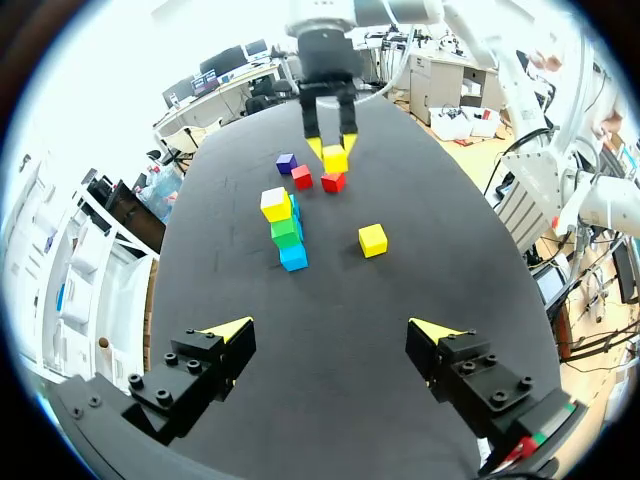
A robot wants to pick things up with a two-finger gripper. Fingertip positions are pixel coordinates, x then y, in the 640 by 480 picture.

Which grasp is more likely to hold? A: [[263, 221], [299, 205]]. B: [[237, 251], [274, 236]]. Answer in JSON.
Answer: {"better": "A", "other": "misses"}

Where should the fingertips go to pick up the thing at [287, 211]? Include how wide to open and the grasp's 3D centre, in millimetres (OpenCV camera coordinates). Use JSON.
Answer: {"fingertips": [[262, 223], [300, 216]], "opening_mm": 55, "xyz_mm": [-64, -33, 272]}

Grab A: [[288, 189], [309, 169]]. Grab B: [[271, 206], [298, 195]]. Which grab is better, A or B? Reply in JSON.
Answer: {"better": "A", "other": "misses"}

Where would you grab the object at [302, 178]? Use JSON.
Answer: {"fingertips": [[290, 185], [315, 176]]}

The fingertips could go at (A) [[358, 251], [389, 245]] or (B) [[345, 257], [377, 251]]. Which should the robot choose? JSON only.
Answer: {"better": "A", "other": "finger_hits_object"}

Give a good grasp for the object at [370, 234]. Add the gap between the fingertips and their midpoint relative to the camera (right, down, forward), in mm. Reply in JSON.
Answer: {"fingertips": [[354, 249], [390, 239]], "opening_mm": 53, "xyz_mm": [60, 0, 292]}

